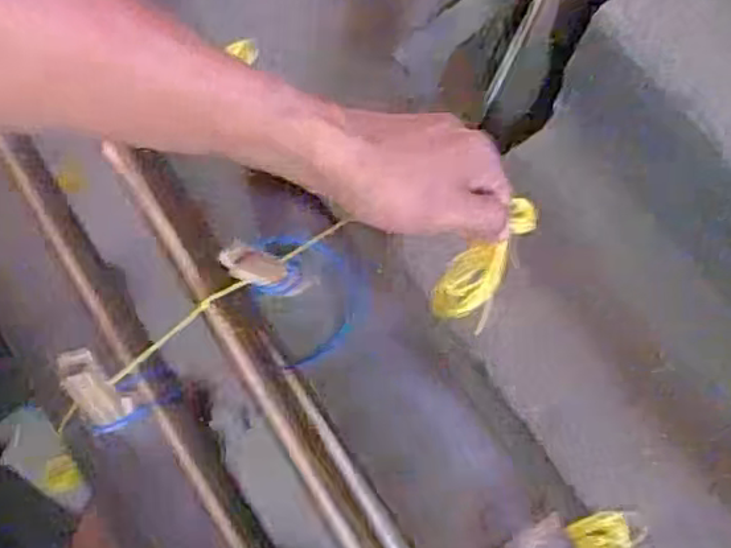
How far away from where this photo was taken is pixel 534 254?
1.067 m

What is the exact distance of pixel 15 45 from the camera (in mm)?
256

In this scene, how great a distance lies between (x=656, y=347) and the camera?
105.0 centimetres

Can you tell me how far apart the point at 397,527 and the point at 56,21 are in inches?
9.62

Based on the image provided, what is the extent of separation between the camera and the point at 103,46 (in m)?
0.267

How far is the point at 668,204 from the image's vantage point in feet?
3.275

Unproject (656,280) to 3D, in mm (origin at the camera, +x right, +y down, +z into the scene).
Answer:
(384, 9, 1032)

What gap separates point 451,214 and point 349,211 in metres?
0.048

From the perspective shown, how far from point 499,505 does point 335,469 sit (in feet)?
0.244

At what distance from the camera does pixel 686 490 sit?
104.2 centimetres

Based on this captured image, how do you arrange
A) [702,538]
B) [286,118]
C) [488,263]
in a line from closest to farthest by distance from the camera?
[286,118], [488,263], [702,538]

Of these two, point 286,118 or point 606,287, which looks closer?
point 286,118

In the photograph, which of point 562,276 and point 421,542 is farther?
point 562,276

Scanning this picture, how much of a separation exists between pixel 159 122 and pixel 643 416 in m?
0.924

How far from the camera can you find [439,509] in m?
0.340

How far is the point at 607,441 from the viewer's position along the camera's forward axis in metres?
1.076

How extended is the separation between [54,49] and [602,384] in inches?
37.71

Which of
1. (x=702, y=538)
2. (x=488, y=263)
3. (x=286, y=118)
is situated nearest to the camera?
(x=286, y=118)

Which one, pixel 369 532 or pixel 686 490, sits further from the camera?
pixel 686 490

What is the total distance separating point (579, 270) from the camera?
1.056 m

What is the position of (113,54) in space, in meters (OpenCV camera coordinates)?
(-0.088, -0.076, 0.270)

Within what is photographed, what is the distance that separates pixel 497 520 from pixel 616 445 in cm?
80.3

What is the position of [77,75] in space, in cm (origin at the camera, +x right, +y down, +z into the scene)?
(-10.1, -6.9, 27.1)
